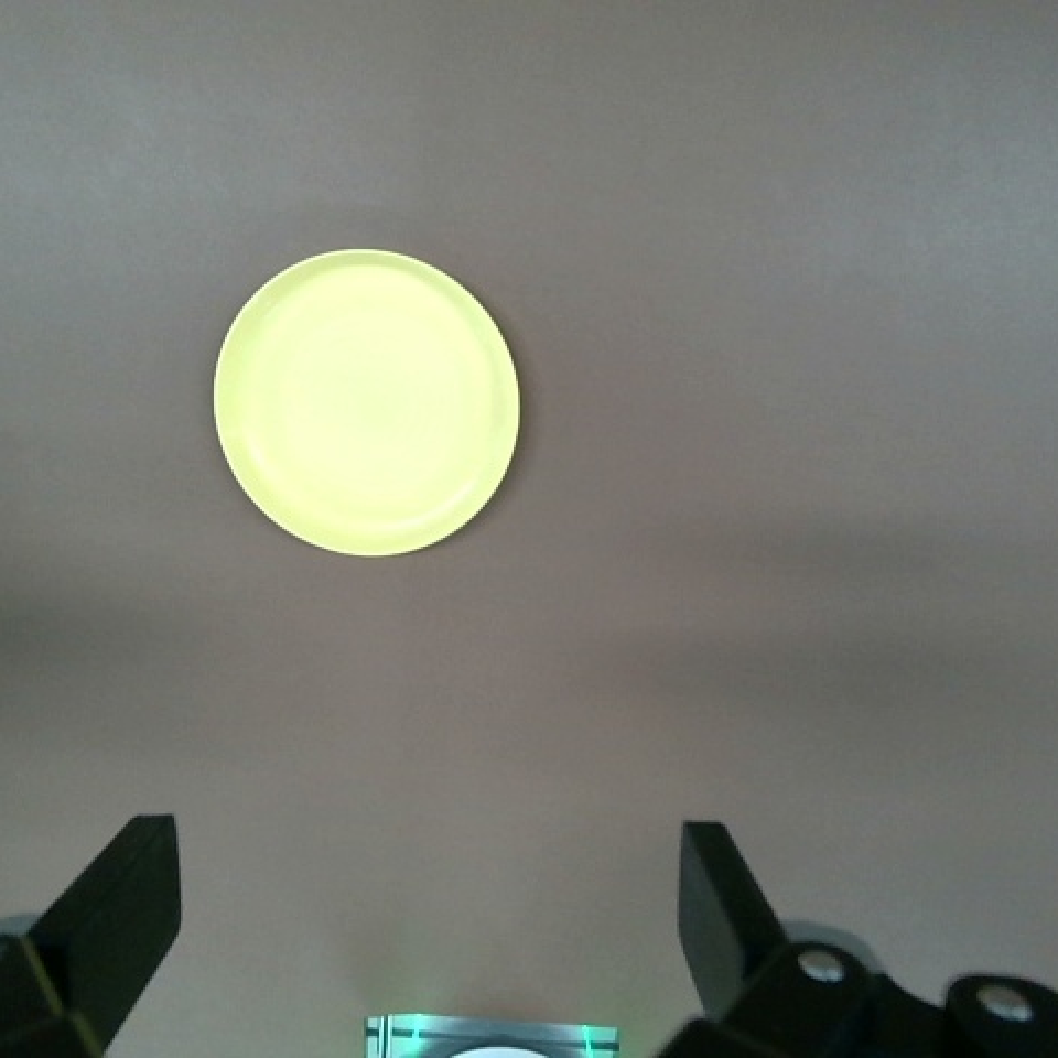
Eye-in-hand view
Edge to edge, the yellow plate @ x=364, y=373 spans 19 cm.
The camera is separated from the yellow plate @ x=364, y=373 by 53 cm.
